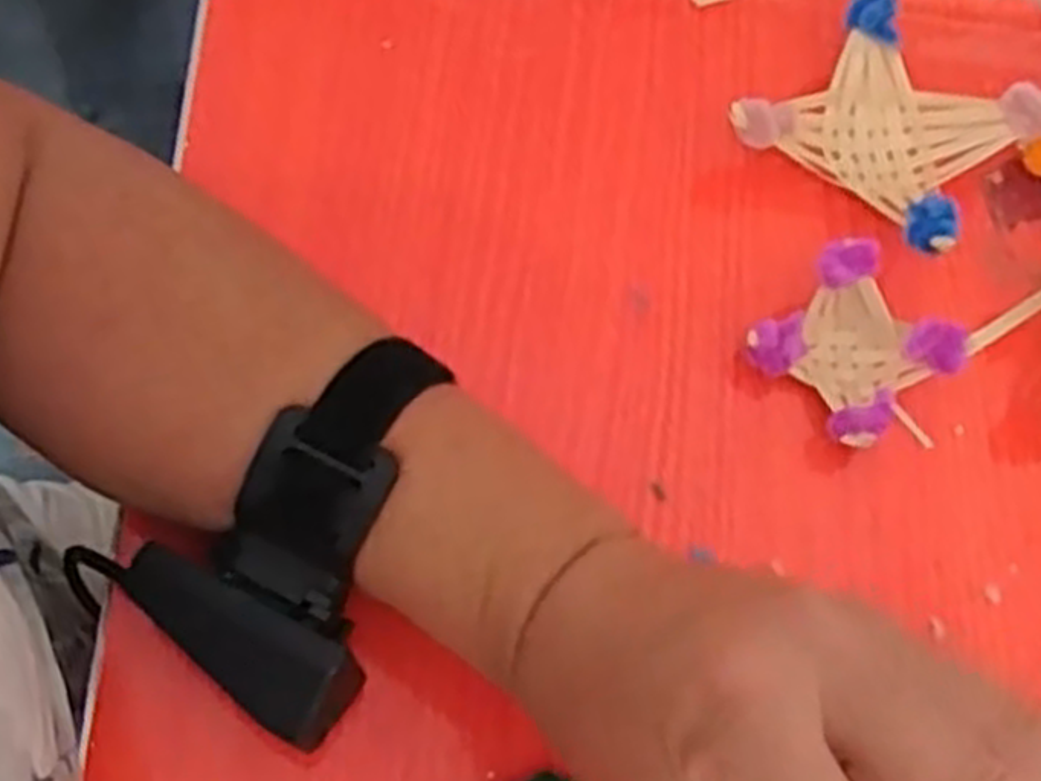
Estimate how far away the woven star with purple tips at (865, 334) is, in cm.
39.0
